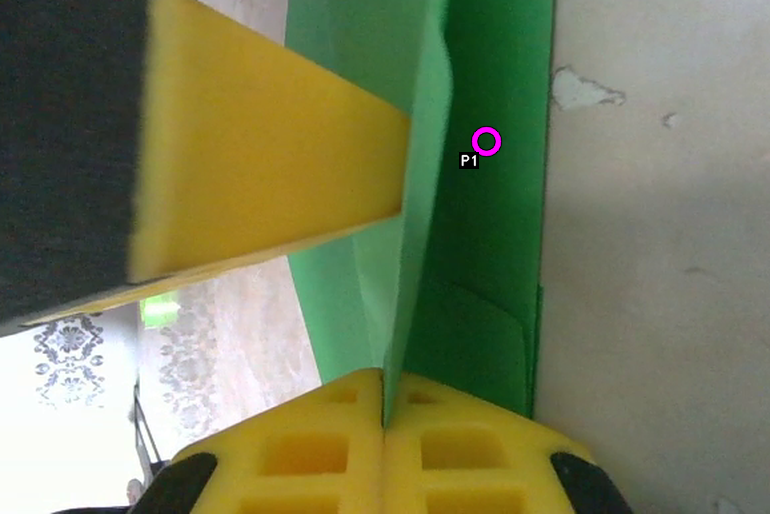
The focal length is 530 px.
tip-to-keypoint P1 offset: Right 1.7 centimeters, then up 4.4 centimeters, then forward 1.3 centimeters
